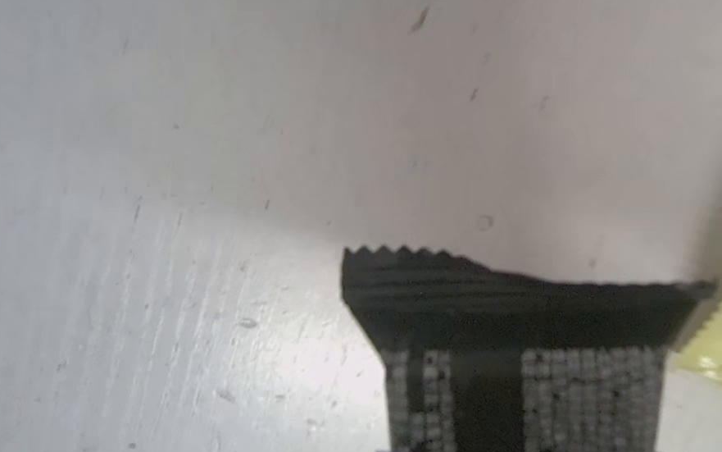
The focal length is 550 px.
Q: Measure pixel column 15, row 404 to pixel column 416, row 418, straight line. Give it in millimetres. Leave out the unit.
A: 128
Q: What is the depth value of pixel column 174, row 415? Give it in millimetres. Leave out the unit.
A: 162
Q: From where this photo was taken, how far away is pixel column 416, row 418? Give it in millimetres. Leave out the unit.
A: 71
Q: What distance separates pixel column 710, row 259 from pixel column 174, row 415? Give it in millimetres. Leave out the unit.
A: 146
Q: Camera-to-pixel column 647, row 113 range? Give it in millimetres. Leave out the unit.
A: 126
Q: How far into the scene is pixel column 15, row 404, counting from the camera? Give it in millimetres. Leave out the unit.
A: 163
Q: Tell me the distance from the camera to pixel column 589, row 40. Give it in millimetres. Leave out the unit.
A: 122
